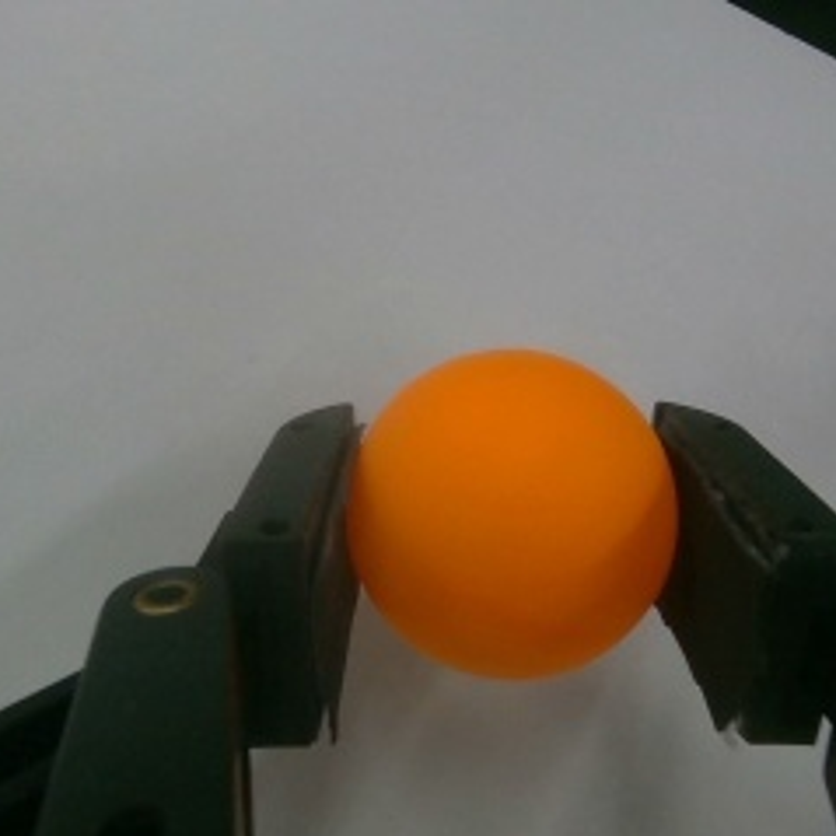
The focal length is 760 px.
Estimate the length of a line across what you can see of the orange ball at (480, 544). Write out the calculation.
Real size ≈ 3.3 cm
Edges: (397, 628), (625, 401)
Size in the image = sqrt((625 - 397)^2 + (628 - 401)^2) = 322 px
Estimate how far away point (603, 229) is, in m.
0.188
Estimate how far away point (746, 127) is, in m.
0.229
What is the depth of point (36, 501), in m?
0.120
